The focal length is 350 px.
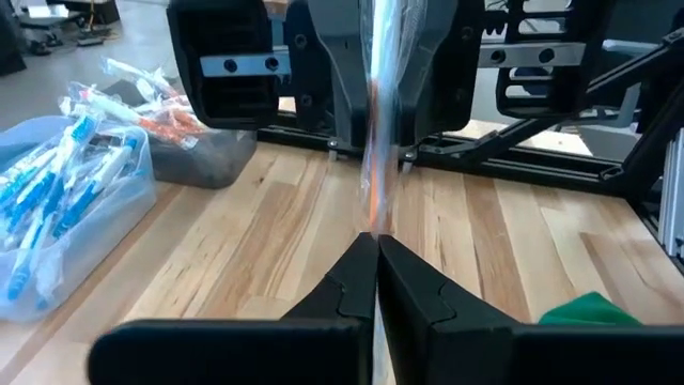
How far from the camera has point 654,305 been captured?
0.34 meters

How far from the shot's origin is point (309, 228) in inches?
15.48

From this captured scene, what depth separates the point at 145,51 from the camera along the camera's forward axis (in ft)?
10.51

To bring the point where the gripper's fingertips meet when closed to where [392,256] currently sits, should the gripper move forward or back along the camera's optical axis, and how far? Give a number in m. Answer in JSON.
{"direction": "back", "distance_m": 0.021}

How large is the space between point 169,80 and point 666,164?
0.66 m

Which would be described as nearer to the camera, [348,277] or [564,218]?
[348,277]

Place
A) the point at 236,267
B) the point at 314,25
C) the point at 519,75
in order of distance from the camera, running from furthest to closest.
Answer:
the point at 236,267 → the point at 519,75 → the point at 314,25

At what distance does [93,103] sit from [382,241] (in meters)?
0.44

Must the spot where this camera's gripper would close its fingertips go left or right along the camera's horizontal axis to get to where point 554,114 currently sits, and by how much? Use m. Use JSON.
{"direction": "right", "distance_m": 0.087}

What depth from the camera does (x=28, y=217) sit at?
0.30m

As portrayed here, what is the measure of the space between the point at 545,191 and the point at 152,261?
0.50 m

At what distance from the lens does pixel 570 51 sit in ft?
0.48

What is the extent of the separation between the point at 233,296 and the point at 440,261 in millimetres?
212

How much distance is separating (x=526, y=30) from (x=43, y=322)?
0.40m

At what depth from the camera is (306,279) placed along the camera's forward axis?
338 mm

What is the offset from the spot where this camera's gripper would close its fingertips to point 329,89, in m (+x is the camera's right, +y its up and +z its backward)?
(-0.016, 0.065, -0.041)

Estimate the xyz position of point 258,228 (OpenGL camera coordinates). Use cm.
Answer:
(-9.6, -3.7, -38.7)

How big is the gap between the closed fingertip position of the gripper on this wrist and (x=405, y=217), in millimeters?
317

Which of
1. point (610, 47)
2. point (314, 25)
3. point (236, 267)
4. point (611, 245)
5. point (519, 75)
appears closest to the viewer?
point (314, 25)

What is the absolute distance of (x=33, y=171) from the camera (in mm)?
329

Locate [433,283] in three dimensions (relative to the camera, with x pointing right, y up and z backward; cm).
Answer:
(1.9, -1.8, -7.2)

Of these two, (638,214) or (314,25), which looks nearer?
(314,25)

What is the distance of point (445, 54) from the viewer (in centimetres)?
14.0

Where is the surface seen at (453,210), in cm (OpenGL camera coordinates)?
(13.8, -1.9, -43.7)

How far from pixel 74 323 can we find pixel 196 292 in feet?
0.31

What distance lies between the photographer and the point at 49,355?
0.26 m

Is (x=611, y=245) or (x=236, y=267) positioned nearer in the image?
(x=236, y=267)
